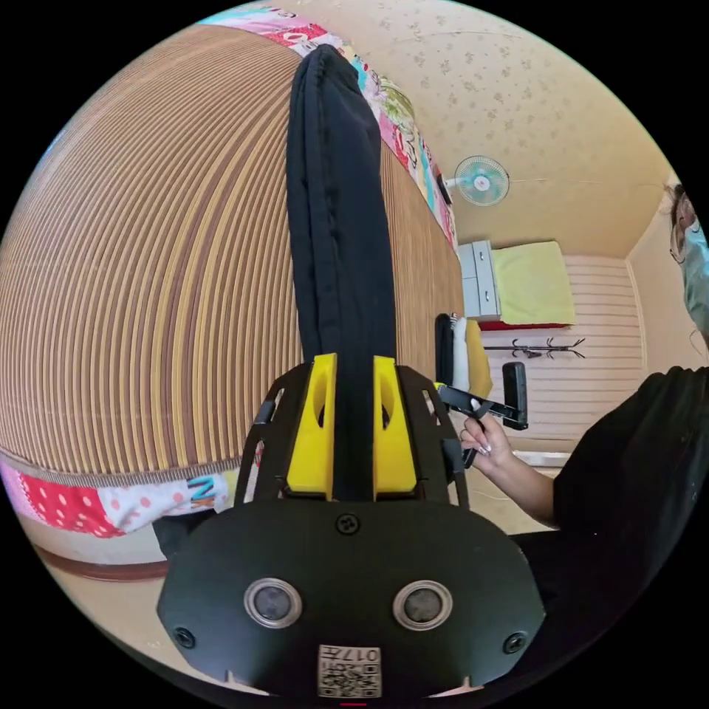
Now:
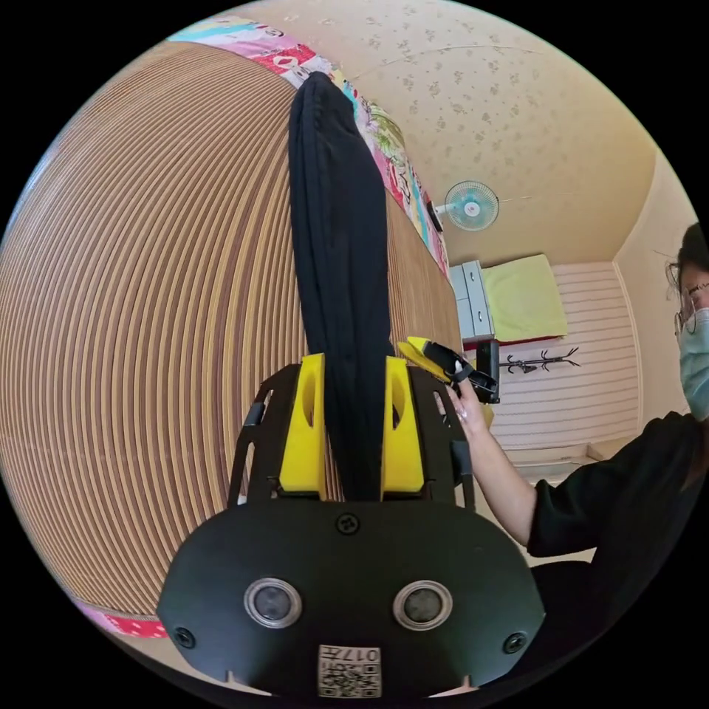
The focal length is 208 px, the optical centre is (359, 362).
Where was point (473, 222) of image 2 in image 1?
[483, 197]
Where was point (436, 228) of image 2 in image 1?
[445, 200]
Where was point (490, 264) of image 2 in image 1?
[501, 245]
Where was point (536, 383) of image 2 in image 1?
[540, 371]
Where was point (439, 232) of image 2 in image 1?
[447, 204]
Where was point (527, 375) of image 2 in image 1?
[531, 361]
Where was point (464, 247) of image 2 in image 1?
[474, 225]
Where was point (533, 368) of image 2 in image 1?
[538, 354]
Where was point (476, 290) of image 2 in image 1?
[485, 270]
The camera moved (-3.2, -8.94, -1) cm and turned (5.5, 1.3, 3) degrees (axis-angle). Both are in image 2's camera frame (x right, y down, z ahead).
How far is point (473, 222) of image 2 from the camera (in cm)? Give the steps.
In image 1: (483, 197)
Lens distortion: too large to triangulate
Estimated depth ≈ 115.4 cm
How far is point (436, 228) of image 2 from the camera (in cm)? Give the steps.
In image 1: (445, 200)
Lens distortion: too large to triangulate
Estimated depth ≈ 126.3 cm
